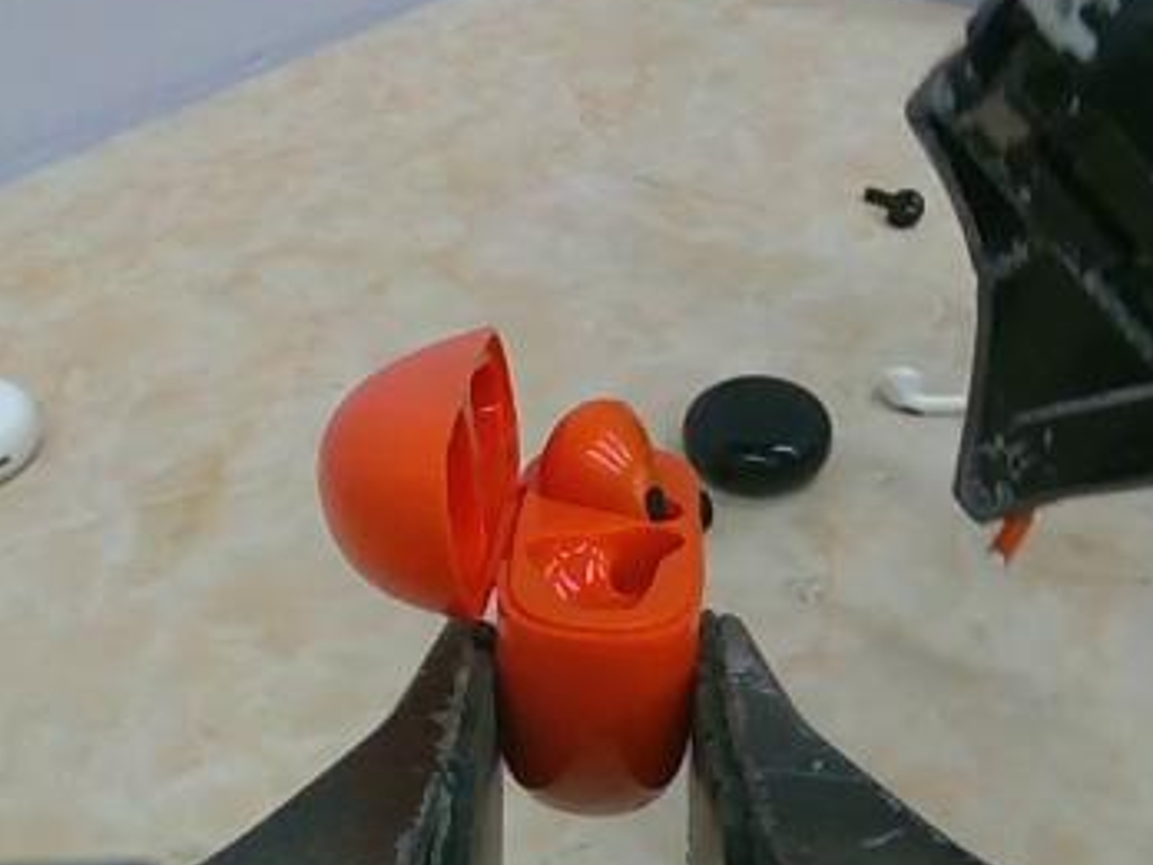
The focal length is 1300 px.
Estimate how far from the lens the black disc @ (x=753, y=429) is. Report lengths in meters. About 0.420 metres.
Tell me the width of the black disc @ (x=753, y=429) in the real world. Report lengths in meters. About 0.047 metres.
Camera distance of the orange charging case? Report lengths in meters. About 0.134 metres.
